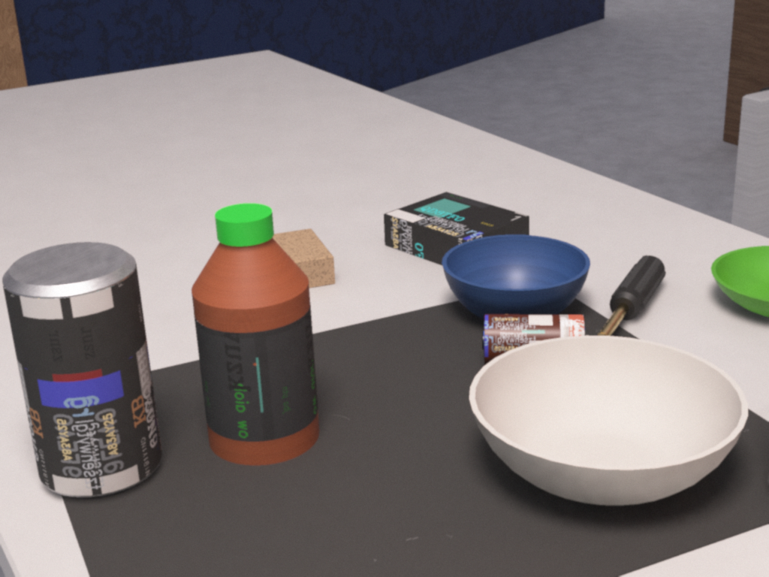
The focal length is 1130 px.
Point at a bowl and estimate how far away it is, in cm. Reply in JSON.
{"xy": [607, 417], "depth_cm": 63.5}
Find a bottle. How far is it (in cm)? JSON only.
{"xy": [255, 343], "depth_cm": 58.7}
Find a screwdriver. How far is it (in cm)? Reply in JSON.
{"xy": [634, 291], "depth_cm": 75.9}
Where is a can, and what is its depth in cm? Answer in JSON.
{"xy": [84, 367], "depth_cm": 55.9}
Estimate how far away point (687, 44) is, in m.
4.855
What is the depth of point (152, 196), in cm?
105.1
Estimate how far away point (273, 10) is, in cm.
375.5
